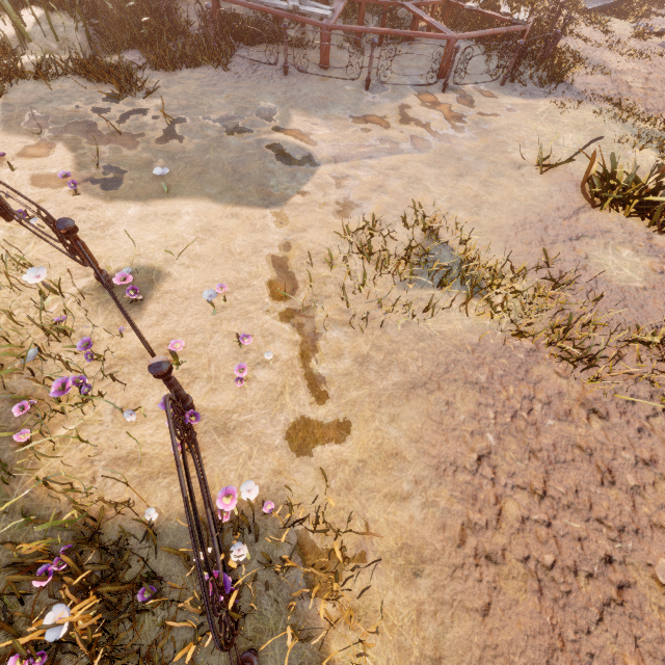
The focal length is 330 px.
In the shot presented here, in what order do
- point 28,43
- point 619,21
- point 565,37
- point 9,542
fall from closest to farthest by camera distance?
point 9,542 → point 28,43 → point 565,37 → point 619,21

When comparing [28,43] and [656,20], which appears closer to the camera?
[28,43]

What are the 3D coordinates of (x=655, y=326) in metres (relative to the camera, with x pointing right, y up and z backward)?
(4.31, 0.08, -4.44)

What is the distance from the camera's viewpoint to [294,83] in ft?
26.0

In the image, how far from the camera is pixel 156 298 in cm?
403

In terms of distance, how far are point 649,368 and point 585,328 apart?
81 cm

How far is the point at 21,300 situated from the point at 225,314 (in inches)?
91.7

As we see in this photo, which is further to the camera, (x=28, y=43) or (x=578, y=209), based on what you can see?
(x=28, y=43)

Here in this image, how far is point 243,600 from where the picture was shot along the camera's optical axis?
8.32ft

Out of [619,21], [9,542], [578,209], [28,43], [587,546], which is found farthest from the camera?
[619,21]

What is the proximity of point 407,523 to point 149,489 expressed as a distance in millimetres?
2275

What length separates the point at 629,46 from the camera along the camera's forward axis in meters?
11.3

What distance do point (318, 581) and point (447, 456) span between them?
1.61 metres

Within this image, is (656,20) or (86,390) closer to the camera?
(86,390)

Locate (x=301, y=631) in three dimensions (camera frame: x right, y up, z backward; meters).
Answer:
(-0.23, -2.22, -2.47)

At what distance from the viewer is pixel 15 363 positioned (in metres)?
3.38

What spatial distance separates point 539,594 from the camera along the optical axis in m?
2.70

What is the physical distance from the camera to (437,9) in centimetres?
1106

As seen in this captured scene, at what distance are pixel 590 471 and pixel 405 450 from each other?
73.5 inches

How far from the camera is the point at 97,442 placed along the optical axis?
10.1 ft

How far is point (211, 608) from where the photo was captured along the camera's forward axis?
1784 millimetres

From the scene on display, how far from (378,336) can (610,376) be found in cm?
277

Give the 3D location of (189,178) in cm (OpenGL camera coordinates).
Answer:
(-235, 254, -547)
